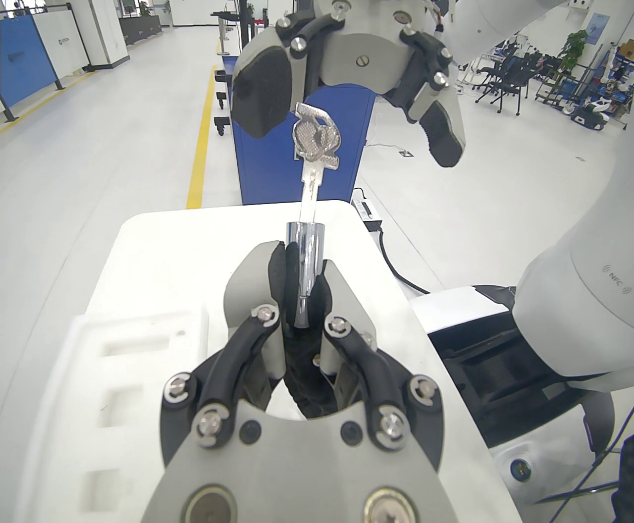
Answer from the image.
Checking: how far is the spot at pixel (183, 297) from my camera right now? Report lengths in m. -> 0.443 metres
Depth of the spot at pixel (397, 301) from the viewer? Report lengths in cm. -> 46.4 centimetres
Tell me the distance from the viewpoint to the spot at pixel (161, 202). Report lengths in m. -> 1.588 metres
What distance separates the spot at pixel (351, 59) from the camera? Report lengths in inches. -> 5.8 inches
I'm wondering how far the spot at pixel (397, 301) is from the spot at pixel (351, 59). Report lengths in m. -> 0.408 metres
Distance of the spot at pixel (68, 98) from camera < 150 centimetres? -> nope
